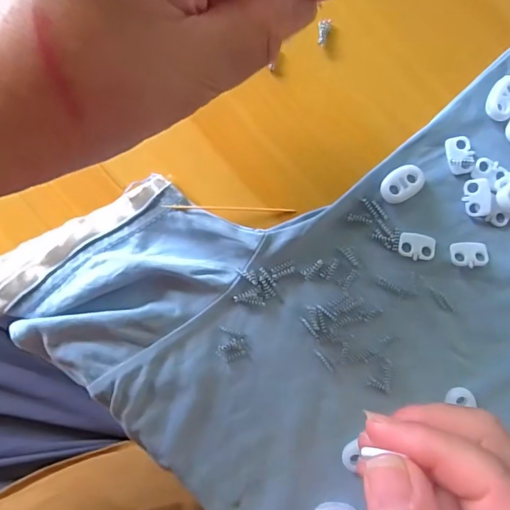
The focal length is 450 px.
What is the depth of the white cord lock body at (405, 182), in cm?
21.8
